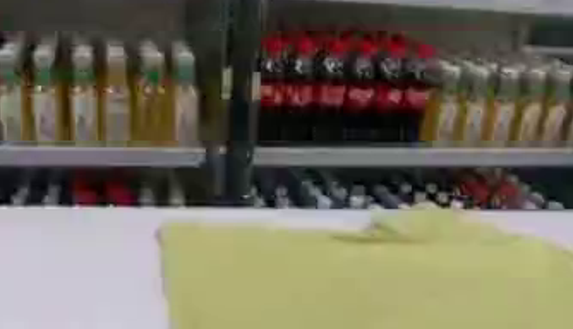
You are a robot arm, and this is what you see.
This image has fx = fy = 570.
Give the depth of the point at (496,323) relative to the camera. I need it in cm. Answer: 55.5
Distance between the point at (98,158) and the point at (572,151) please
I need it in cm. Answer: 114.3
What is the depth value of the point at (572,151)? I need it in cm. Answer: 150.5
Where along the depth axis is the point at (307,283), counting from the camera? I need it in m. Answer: 0.578
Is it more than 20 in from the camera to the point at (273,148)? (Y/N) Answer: Y
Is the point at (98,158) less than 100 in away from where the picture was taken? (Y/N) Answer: Y
